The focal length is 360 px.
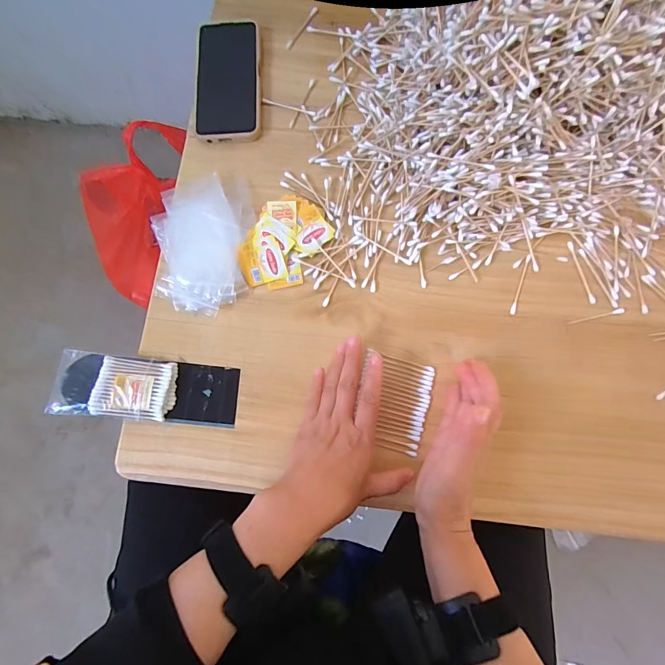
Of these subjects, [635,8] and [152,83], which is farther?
[152,83]

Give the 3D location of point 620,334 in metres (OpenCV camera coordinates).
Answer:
(0.300, 0.002, 0.379)

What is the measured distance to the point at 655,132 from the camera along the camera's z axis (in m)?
0.379

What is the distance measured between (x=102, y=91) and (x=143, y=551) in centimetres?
137.3

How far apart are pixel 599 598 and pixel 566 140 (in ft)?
3.087

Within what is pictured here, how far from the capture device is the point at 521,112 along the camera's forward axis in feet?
1.211

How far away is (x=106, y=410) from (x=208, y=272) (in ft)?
0.553

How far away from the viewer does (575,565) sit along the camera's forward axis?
31.80 inches

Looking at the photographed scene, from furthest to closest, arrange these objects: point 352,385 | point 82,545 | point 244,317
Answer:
1. point 82,545
2. point 244,317
3. point 352,385

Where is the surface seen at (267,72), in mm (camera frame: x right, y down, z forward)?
(-82, -328, 454)

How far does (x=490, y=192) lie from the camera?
1.232 ft

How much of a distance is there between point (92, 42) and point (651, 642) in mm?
2143

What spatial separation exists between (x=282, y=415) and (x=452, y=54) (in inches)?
15.70

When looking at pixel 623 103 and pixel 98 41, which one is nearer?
pixel 623 103

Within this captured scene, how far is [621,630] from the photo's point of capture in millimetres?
791

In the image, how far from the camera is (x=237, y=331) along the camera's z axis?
385 millimetres

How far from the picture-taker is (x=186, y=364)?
381mm

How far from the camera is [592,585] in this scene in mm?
801

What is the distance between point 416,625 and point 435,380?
7.86 inches

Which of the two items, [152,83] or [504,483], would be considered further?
[152,83]

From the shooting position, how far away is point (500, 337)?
1.252ft

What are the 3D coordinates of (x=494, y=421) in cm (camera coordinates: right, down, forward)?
(13.6, 7.5, 30.8)

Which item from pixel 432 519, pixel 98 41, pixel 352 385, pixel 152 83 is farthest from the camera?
pixel 152 83
